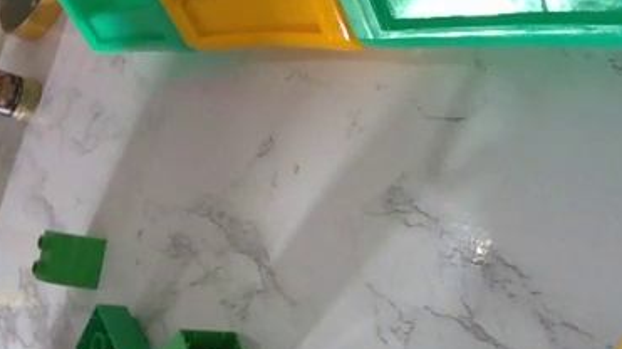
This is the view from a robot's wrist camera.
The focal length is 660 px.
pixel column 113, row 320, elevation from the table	18 millimeters
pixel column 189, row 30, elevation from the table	41 millimeters
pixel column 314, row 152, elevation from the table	0 millimeters
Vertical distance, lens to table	205 millimeters
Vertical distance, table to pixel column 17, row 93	20 millimeters
